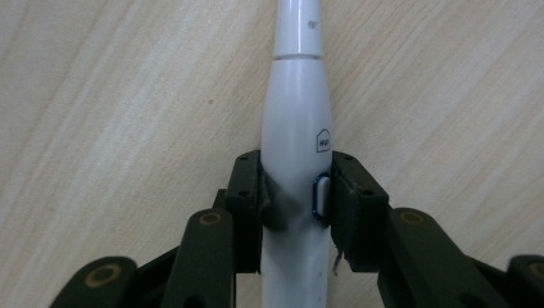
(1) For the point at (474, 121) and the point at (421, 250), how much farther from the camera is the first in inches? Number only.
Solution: 2.1
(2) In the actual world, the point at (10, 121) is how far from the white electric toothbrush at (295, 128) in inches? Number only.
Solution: 4.1
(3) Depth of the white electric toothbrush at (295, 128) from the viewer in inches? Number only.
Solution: 2.8
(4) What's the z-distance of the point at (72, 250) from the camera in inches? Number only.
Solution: 4.4
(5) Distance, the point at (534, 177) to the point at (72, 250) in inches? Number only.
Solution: 7.6
